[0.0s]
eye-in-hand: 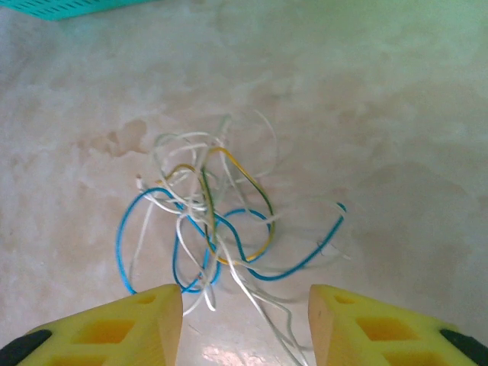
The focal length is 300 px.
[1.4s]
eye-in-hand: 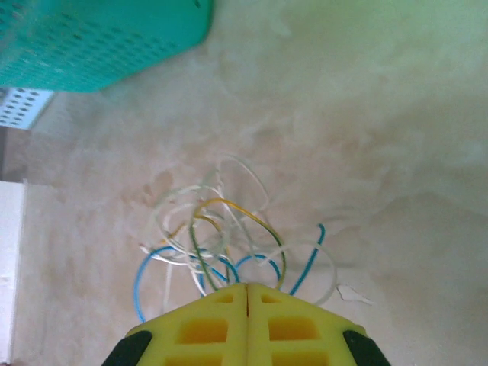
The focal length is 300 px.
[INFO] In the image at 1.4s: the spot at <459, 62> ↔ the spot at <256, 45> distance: 11 cm.
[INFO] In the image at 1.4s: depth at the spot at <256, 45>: 19 cm.
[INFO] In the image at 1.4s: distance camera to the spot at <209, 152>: 20 cm.
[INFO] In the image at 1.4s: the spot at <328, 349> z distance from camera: 6 cm.
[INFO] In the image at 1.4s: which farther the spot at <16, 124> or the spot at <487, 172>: The spot at <16, 124>.
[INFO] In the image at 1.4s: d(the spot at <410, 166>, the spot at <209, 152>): 12 cm.
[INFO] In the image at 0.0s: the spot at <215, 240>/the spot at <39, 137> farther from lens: The spot at <39, 137>.
